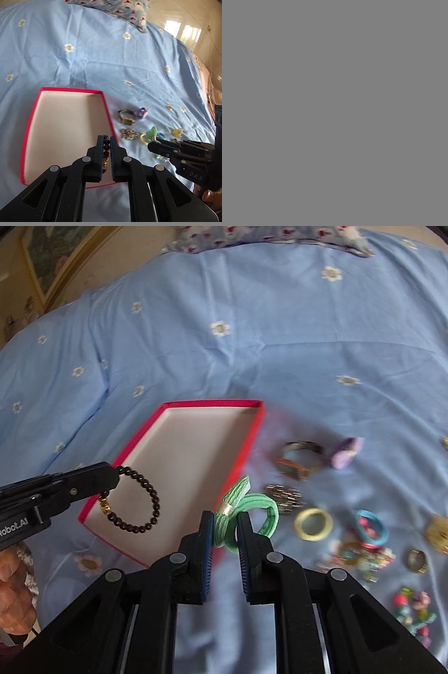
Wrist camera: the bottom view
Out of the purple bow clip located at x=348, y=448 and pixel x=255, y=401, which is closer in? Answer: The purple bow clip located at x=348, y=448.
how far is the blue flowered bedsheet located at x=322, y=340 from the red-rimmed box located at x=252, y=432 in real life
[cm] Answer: 29.9 cm.
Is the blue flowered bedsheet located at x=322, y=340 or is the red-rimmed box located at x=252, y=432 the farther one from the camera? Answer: The blue flowered bedsheet.
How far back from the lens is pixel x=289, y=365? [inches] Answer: 16.5 in.
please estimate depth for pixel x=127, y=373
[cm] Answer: 67.3 cm.
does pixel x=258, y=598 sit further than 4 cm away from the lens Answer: Yes.
